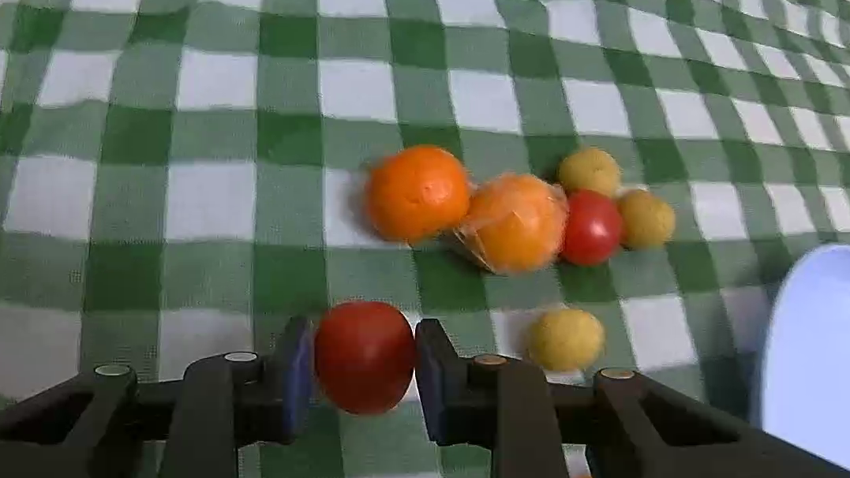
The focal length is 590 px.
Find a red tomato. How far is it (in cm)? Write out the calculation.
Position in the image: (364, 345)
Edge pixels: (365, 301), (365, 414)
Apparent size = 414 − 301 = 113 px
Actual size ≈ 3.0 cm
Depth = focal length × actual size / apparent size = 590 × 3.0 / 113 = 15.7 cm
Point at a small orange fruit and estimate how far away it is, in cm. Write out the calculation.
Position in the image: (421, 188)
Edge pixels: (368, 214), (465, 172)
Apparent size = √((465 − 368)² + (214 − 172)²) = 106 px
Actual size ≈ 3.8 cm
Depth = focal length × actual size / apparent size = 590 × 3.8 / 106 = 21.2 cm
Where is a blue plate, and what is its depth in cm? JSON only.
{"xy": [846, 324], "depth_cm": 23.5}
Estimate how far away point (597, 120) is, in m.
0.28
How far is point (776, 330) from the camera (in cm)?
20.1
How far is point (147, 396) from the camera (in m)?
0.09
